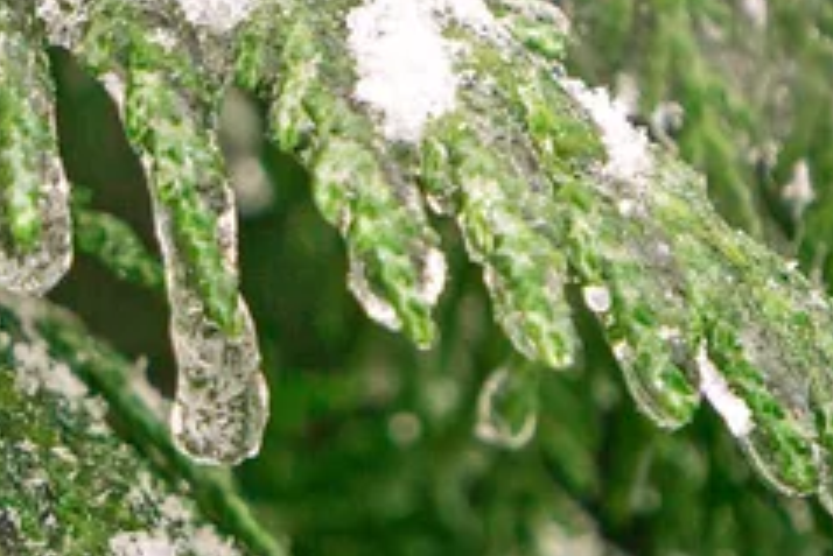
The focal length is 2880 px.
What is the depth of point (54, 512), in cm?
23.1
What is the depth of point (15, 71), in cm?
21.2
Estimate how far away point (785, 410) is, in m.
0.207
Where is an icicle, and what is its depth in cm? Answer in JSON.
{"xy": [187, 225], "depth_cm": 20.7}
